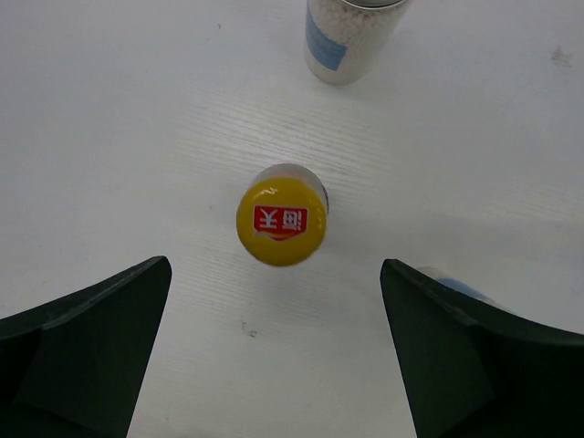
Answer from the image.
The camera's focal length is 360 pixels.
Between the point at (x=512, y=288) and the point at (x=102, y=297), the greater distance from the camera belongs to the point at (x=512, y=288).
The straight-line distance between the point at (x=512, y=288) and the point at (x=478, y=118) is 0.156 m.
Of the point at (x=470, y=378) and the point at (x=478, y=118), the more distant from the viewpoint is the point at (x=478, y=118).
Judging by eye, the point at (x=143, y=175) is 0.311 m from the camera.
The z-distance from the camera to the point at (x=198, y=61) is 0.301 m.
